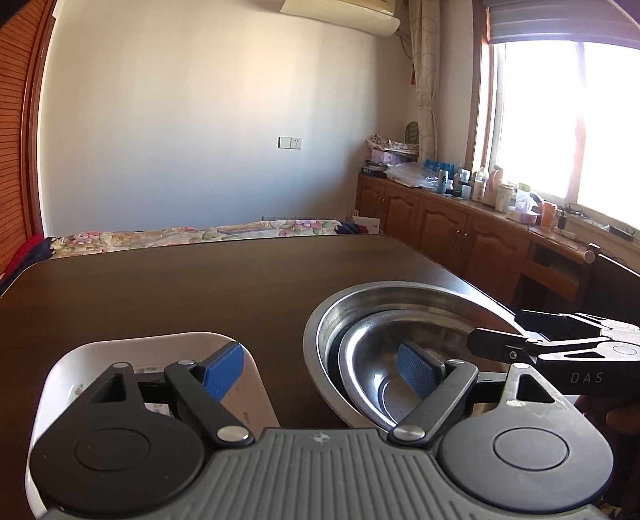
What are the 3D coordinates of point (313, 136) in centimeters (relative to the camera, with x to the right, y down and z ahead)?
(-5.7, -102.3, 200.2)

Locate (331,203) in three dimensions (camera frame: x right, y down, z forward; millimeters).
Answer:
(74, -577, 2281)

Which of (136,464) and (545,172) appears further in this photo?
(545,172)

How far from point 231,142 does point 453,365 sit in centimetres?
206.5

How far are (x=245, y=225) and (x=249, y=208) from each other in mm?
750

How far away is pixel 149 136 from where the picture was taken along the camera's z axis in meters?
1.562

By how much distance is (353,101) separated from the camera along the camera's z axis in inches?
77.69

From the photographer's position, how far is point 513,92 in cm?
132.3

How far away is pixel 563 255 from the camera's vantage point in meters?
0.883

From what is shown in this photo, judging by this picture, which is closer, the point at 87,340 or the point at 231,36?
the point at 87,340

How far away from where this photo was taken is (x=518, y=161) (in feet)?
4.712

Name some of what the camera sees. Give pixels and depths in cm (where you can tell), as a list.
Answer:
- white rectangular plate (72, 372)
- floral bedspread (192, 234): 122.0 cm
- larger bowl (360, 303): 20.1 cm
- bright window (560, 119)
- smaller bowl (371, 372)
- air conditioner (343, 14)

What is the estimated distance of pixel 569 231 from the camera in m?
1.069

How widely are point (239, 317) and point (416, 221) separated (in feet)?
5.281

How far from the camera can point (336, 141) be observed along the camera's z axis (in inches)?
81.80

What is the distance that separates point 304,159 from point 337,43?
3.214 ft

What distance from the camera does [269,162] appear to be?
1.972 metres

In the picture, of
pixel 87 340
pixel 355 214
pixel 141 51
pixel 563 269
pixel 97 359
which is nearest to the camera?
pixel 97 359
